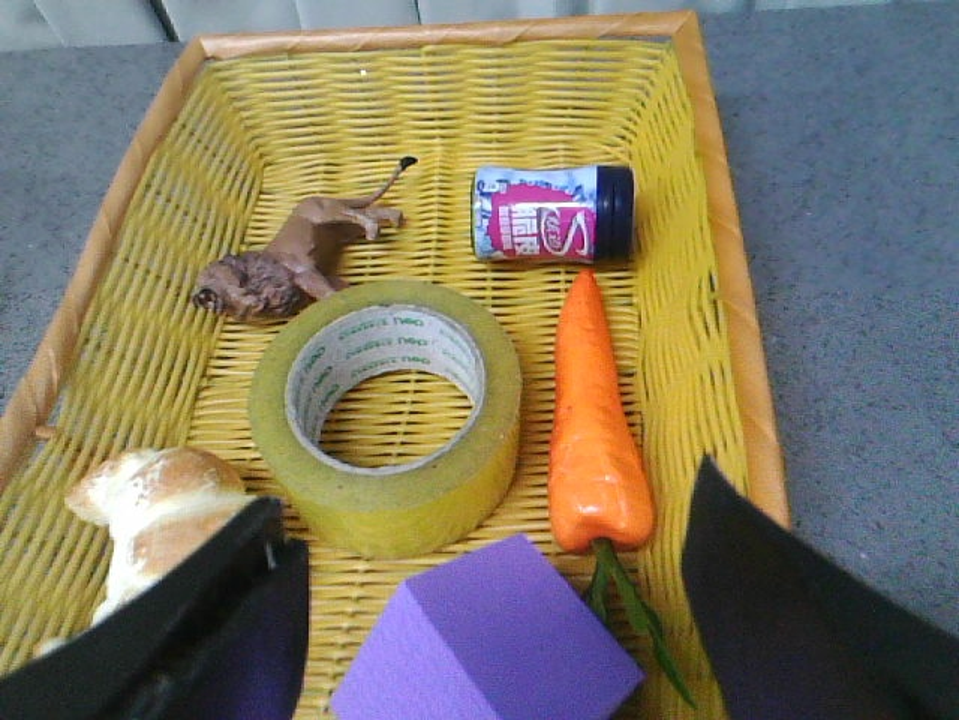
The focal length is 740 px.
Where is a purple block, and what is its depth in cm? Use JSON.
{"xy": [487, 636], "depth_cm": 21.1}
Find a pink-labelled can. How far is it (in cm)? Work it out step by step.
Location: (571, 213)
Edge pixels: (472, 214), (633, 214)
Size in the image = 633 - 472 = 161 px
Physical size ~ 7.6 cm
Depth = focal length * physical size / size in the image = 740 * 7.6 / 161 = 34.9 cm
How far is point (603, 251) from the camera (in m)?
0.358
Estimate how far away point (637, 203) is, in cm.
39.3
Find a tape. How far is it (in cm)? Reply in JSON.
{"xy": [391, 510], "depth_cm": 26.7}
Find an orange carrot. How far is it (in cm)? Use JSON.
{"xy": [601, 495], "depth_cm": 27.4}
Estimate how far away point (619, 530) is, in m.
0.271
